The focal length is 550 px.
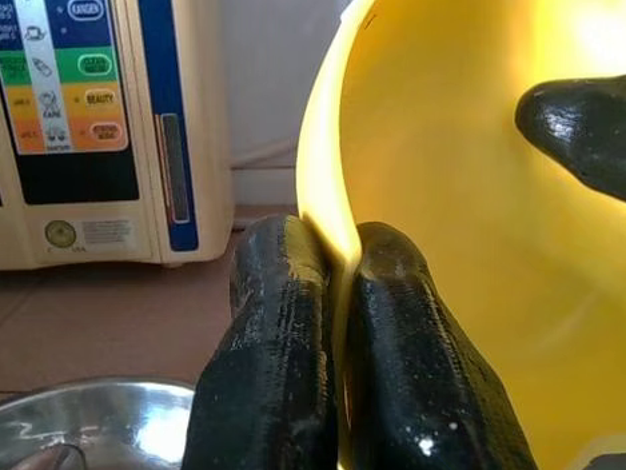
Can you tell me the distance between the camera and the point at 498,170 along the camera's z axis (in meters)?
0.163

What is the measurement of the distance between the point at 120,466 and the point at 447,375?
18.9 centimetres

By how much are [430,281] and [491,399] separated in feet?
0.069

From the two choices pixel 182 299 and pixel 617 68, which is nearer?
pixel 617 68

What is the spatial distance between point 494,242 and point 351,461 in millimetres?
101

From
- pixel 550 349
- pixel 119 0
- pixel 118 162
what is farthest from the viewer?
pixel 118 162

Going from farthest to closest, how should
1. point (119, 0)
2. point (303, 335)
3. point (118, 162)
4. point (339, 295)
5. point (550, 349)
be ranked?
point (118, 162)
point (119, 0)
point (550, 349)
point (339, 295)
point (303, 335)

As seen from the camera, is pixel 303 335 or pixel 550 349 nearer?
pixel 303 335

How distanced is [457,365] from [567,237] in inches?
4.57

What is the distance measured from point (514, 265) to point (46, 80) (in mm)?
268

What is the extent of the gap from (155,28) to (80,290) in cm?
17.9

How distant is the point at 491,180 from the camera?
0.163 m

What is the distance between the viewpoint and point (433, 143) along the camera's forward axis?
156 mm

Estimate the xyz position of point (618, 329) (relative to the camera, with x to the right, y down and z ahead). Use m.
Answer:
(0.084, 0.026, 0.151)

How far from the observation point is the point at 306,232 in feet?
0.299

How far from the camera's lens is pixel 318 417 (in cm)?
5.9

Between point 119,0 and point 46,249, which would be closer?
point 119,0

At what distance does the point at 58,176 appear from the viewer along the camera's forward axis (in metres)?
0.317

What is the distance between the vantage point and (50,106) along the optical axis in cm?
30.1

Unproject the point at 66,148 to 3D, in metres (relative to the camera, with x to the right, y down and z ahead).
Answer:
(-0.147, -0.051, 0.310)

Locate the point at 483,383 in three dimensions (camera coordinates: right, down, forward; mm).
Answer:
(20, 17, 64)

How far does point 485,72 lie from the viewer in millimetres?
158

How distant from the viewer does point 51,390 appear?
21.7 cm
